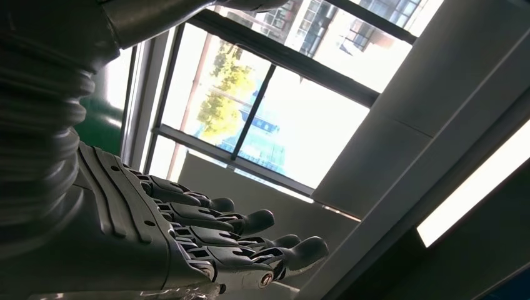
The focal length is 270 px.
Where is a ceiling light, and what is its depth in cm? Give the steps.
Position in the image: (475, 187)
Opposite edges: (470, 175), (487, 193)
Size in the image = sqrt((487 - 470)**2 + (193 - 175)**2) = 25 px
Actual size ~ 13.5 cm
Depth = focal length * actual size / size in the image = 270 * 13.5 / 25 = 145.8 cm
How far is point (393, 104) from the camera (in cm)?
229.6
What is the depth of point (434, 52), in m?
2.034
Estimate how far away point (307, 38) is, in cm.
248.3
